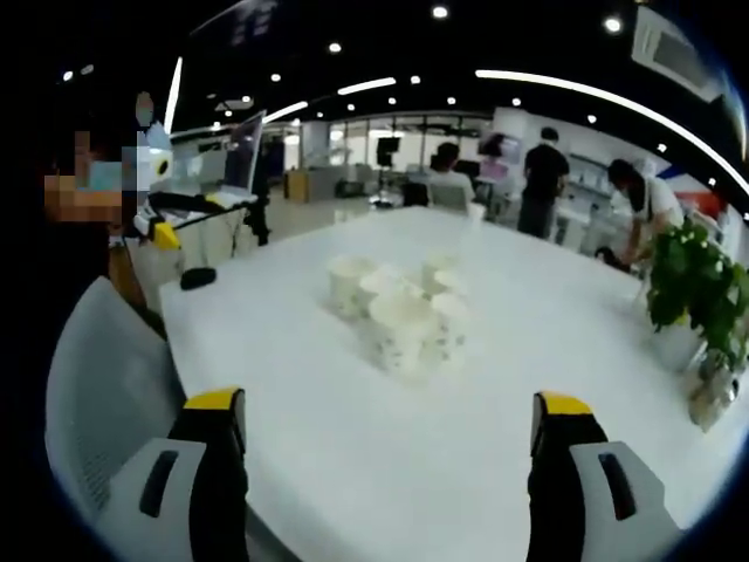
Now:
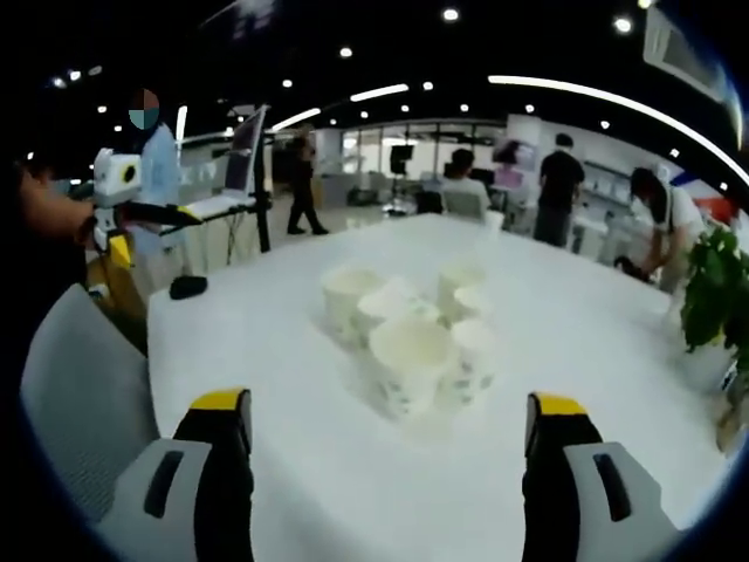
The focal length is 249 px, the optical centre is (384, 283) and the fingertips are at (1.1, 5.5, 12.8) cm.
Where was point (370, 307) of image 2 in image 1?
[368, 285]
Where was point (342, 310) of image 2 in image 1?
[344, 291]
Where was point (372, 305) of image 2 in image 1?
[370, 283]
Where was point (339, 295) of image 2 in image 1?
[342, 278]
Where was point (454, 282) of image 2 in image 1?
[435, 266]
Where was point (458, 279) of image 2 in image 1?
[438, 264]
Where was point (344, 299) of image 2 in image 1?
[346, 281]
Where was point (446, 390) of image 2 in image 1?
[429, 349]
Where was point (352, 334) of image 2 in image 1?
[353, 309]
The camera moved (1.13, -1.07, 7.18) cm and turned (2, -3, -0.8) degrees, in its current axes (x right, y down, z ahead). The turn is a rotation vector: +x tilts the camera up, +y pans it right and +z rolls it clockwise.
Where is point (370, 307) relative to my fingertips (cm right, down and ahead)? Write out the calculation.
Match in image 1: (368, 285)
Lens distortion: small
With the camera's turn undone = (368, 285) rotated by (-2, 3, 0.8) degrees = (381, 294)
Parallax in y = 294 - 307 = -13 px
Pixels from centre = 294 - 283 = 11 px
Depth = (focal length * move down - pixels from centre * move ahead) / parallax = (249 * (-1.07) - 11 * 7.18) / (-13) = (-266.43 - 78.98) / (-13) = -345.41 / (-13) = 26.6 cm
Right of the camera = (x - centre x) * depth / focal length = (370 - 384) * 26.6 / 249 = -1.5 cm
Down from the camera = (y - centre y) * depth / focal length = (307 - 283) * 26.6 / 249 = 2.6 cm
From the fingertips = (right, down, depth) - fingertips = (-1.5, 2.6, 26.6) - (1.1, 5.5, 12.8) = (-2.6, -2.9, 13.8) cm
Would closing now pinch that exact spot? no
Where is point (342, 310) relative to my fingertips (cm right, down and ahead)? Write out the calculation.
Match in image 1: (344, 291)
Lens distortion: small
With the camera's turn undone = (344, 291) rotated by (-2, 3, 0.8) degrees = (357, 299)
Parallax in x = 357 - 342 = 15 px
Pixels from centre = 357 - 384 = -27 px
Depth = (focal length * move right - pixels from centre * move ahead) / parallax = (249 * 1.13 - (-27) * 7.18) / 15 = (281.37 - (-193.86)) / 15 = 475.23 / 15 = 31.7 cm
Right of the camera = (x - centre x) * depth / focal length = (342 - 384) * 31.7 / 249 = -5.3 cm
Down from the camera = (y - centre y) * depth / focal length = (310 - 283) * 31.7 / 249 = 3.4 cm
From the fingertips = (right, down, depth) - fingertips = (-5.3, 3.4, 31.7) - (1.1, 5.5, 12.8) = (-6.4, -2.1, 18.9) cm
Would closing now pinch that exact spot? no
